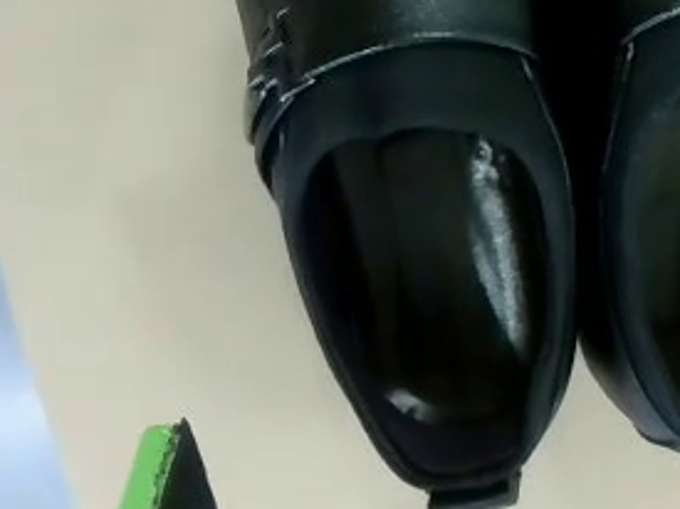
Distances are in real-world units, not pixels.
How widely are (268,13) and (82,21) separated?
0.315ft

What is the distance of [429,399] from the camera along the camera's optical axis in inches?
8.83

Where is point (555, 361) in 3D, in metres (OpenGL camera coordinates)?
(0.053, -0.027, -0.216)

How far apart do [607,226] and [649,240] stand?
13 millimetres

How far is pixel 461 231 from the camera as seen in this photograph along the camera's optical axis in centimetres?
19.9

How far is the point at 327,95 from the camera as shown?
0.188 metres

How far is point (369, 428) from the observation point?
0.760 ft

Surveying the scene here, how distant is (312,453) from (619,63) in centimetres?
21.0

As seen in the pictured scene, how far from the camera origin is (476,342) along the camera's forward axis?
0.703ft

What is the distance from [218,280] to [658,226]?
16.0 cm

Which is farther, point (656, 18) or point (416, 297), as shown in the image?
point (416, 297)

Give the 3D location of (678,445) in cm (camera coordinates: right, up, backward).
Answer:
(9.1, -5.3, -22.7)

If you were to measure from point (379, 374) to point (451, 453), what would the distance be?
2.7 cm

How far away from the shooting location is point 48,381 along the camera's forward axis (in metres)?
0.341

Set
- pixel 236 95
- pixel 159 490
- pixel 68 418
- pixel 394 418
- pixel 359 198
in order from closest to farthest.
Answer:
pixel 159 490, pixel 359 198, pixel 394 418, pixel 236 95, pixel 68 418

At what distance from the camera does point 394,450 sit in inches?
9.00

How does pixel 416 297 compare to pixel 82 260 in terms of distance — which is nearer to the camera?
pixel 416 297

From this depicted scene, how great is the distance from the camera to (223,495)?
358mm

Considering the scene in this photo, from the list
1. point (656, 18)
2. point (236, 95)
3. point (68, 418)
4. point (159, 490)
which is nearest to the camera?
point (159, 490)

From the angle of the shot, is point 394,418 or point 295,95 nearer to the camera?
point 295,95

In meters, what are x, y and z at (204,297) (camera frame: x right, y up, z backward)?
(-0.048, -0.016, -0.319)

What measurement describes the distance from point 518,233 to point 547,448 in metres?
0.165

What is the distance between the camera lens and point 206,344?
32.7 cm
